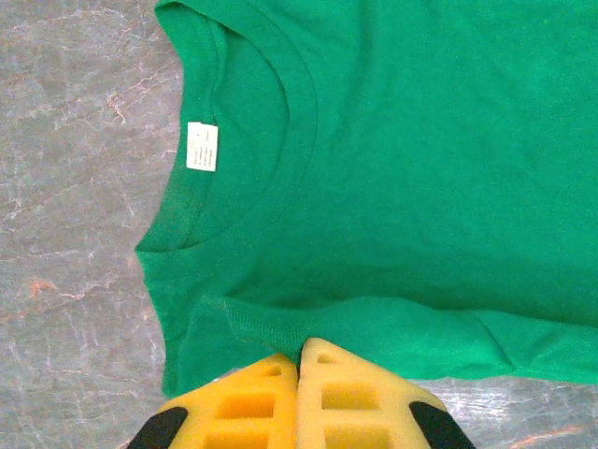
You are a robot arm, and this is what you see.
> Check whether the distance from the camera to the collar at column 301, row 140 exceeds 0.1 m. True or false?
true
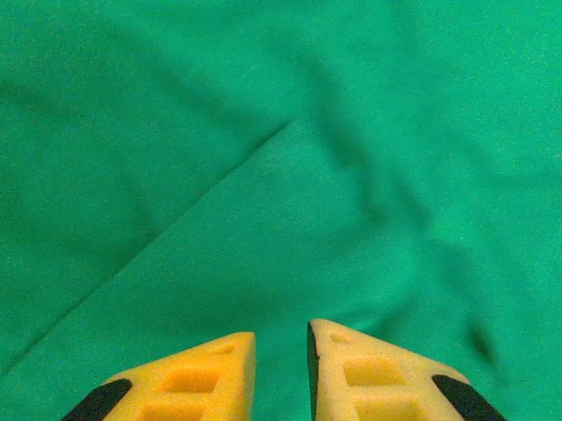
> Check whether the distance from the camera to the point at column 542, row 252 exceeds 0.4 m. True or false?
false
